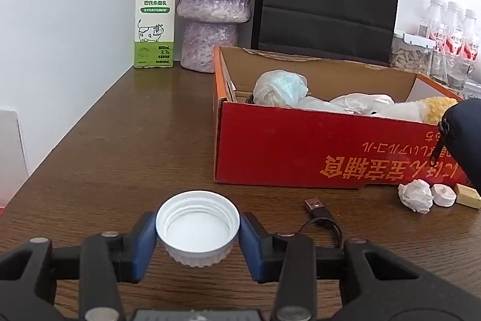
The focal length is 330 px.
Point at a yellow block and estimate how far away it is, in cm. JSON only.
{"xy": [469, 196], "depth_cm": 22.8}
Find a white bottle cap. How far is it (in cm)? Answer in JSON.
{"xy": [197, 231], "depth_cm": 13.9}
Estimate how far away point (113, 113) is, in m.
0.379
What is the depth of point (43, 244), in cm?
8.8
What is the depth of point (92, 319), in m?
0.056
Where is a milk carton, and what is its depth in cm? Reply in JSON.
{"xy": [155, 7], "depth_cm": 53.0}
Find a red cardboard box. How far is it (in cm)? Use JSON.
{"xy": [311, 144], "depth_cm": 23.5}
